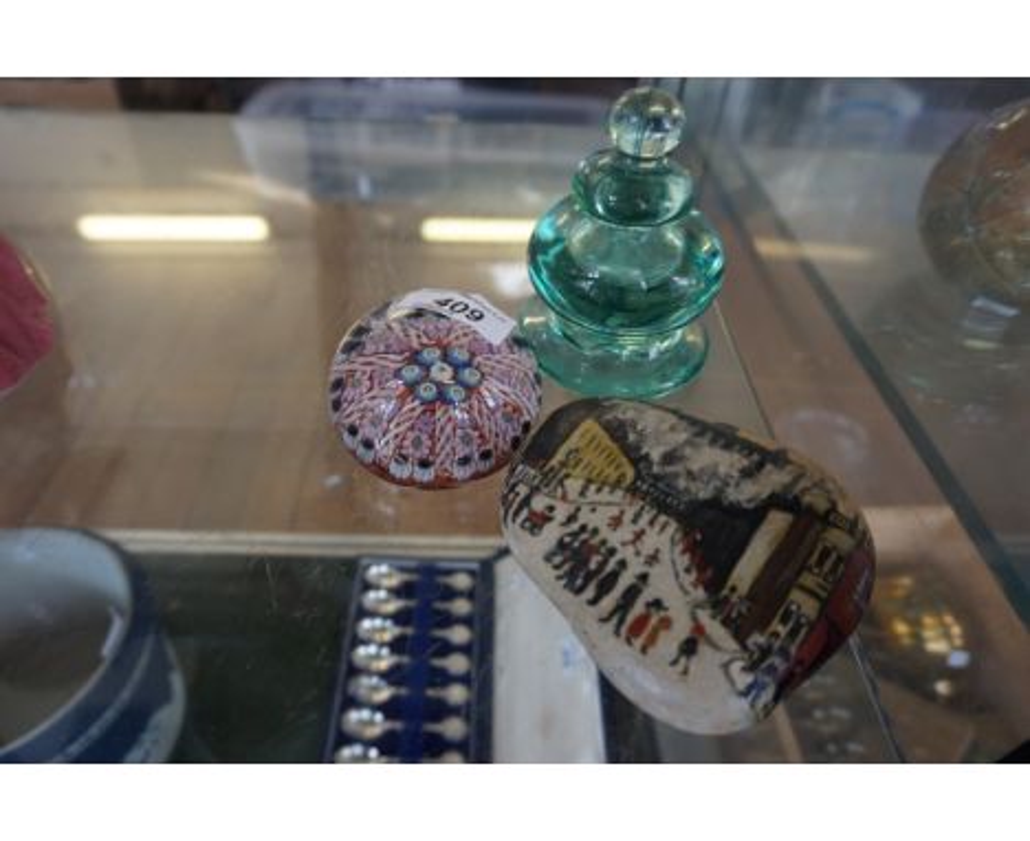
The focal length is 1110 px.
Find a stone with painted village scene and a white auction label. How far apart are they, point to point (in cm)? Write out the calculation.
Stone with painted village scene: pixel (687, 558), depth ≈ 30.8 cm
White auction label: pixel (463, 311), depth ≈ 36.4 cm
Gap across the image ≈ 9.8 cm
Depth gap = 36.4 - 30.8 = 5.6 cm
Straight-line distance = √(gap across the image² + depth gap²) = √(9.8² + 5.6²) = 11.3 cm
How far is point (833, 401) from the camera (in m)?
0.441
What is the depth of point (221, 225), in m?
0.506
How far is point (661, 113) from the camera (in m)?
0.347
